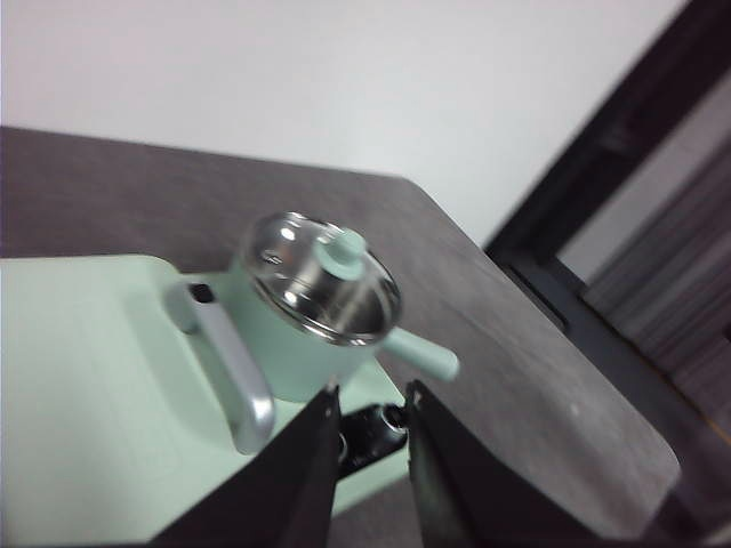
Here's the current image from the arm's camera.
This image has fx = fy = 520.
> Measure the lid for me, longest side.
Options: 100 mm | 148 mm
148 mm
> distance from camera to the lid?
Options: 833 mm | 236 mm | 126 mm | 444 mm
444 mm
